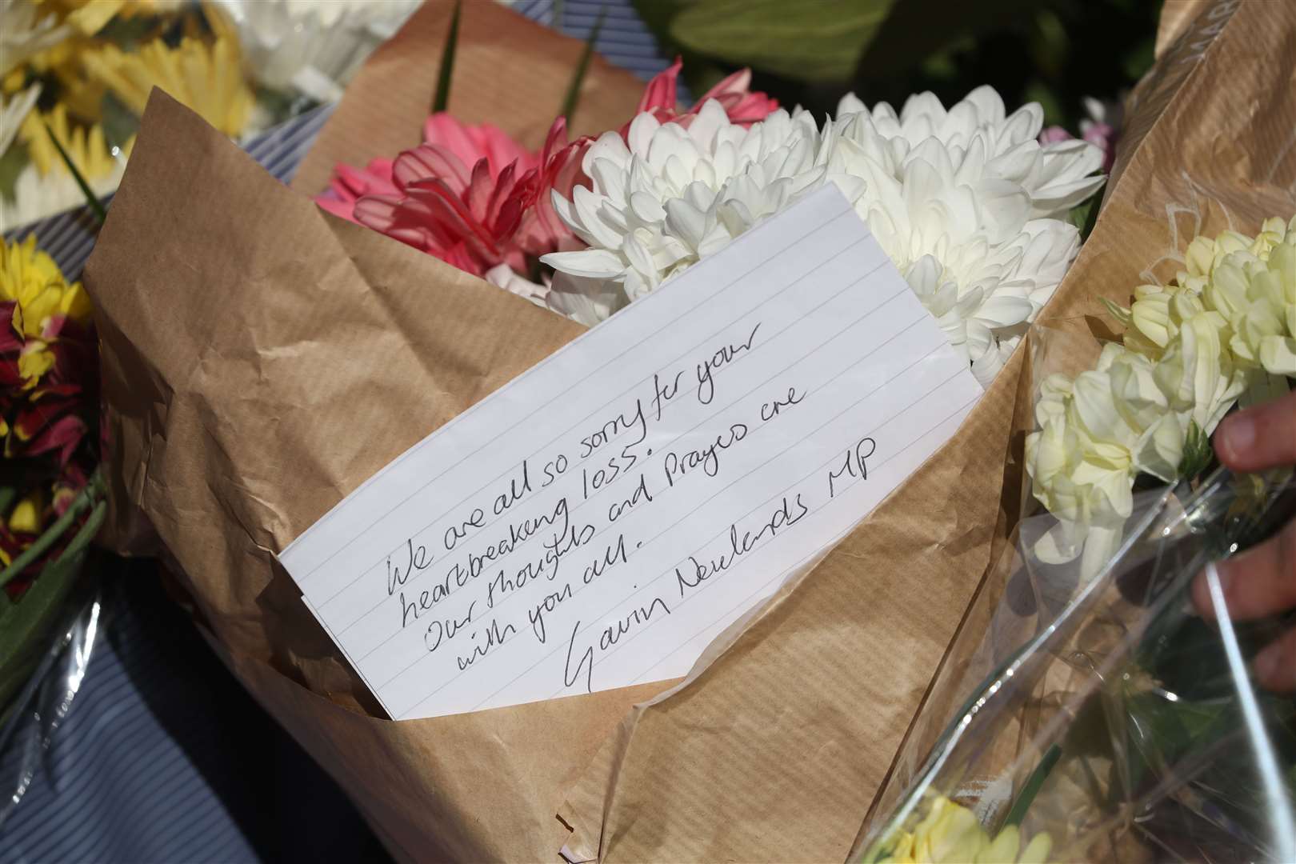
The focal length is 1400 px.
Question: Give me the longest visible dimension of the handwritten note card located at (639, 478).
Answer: Maybe 15.3 cm.

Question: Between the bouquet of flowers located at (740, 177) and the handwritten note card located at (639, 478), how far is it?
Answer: Somewhere around 7.3 cm.

